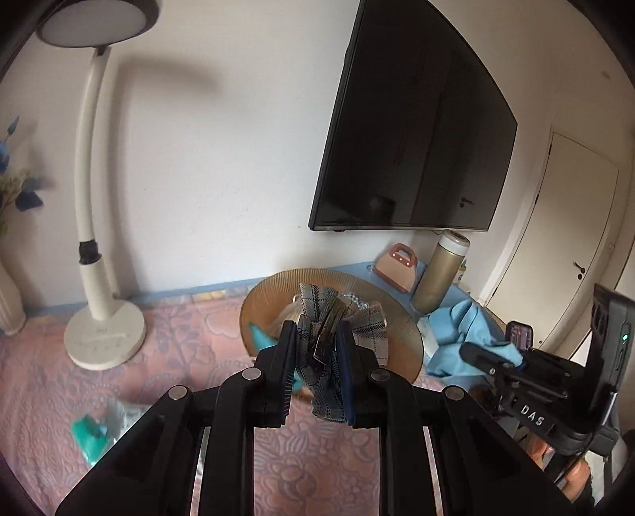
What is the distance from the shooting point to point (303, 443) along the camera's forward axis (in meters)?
0.233

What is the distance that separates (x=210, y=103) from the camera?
0.286m

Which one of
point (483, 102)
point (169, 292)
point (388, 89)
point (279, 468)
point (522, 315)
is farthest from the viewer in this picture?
point (522, 315)

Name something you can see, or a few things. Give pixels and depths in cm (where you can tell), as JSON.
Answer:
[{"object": "blue cloth", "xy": [460, 326]}, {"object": "grey plaid bow-shaped cloth", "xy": [367, 332]}, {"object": "dark TV", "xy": [413, 131], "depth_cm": 39.1}, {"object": "round golden tray", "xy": [405, 318], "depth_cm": 38.0}, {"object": "white desk lamp", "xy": [104, 330]}]

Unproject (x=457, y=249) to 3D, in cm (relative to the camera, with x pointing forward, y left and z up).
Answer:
(43.8, -29.3, 3.3)

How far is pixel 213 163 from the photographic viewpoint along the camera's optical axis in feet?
1.133

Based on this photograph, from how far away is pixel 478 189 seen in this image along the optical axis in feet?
2.159

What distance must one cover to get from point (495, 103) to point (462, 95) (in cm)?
26.1

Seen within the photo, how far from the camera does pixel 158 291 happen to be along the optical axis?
15.77 inches

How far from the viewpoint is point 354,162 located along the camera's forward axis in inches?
14.41

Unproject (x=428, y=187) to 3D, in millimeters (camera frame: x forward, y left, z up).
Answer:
(502, -264, 180)

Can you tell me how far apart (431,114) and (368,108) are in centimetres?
17.8

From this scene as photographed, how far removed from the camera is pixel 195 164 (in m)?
0.329

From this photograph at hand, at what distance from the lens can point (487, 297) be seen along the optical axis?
220.4 cm

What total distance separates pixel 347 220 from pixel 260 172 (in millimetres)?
175

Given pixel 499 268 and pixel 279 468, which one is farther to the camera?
pixel 499 268

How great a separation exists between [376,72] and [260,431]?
20.87 inches
